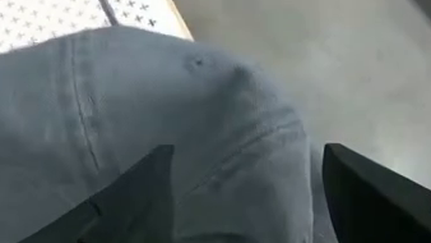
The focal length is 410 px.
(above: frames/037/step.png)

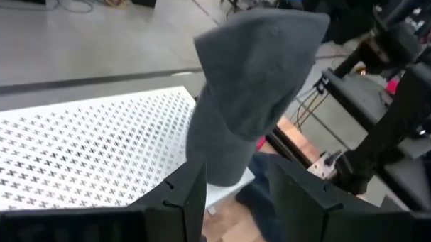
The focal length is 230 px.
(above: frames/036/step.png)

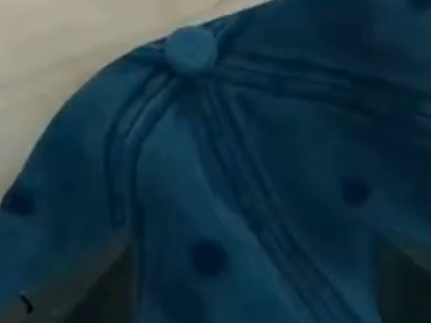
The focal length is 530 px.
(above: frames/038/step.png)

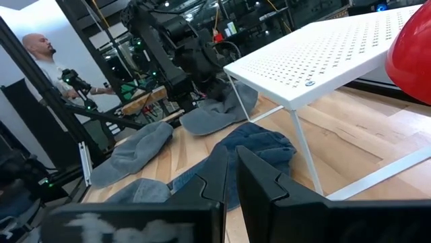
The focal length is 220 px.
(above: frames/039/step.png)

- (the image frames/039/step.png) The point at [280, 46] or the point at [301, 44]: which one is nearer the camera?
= point at [301, 44]
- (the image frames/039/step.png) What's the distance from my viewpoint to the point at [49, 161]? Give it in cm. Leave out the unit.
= 367
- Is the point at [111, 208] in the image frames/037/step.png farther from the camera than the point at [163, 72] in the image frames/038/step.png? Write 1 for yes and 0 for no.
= 0
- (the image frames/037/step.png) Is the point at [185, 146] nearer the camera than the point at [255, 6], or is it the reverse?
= point at [185, 146]
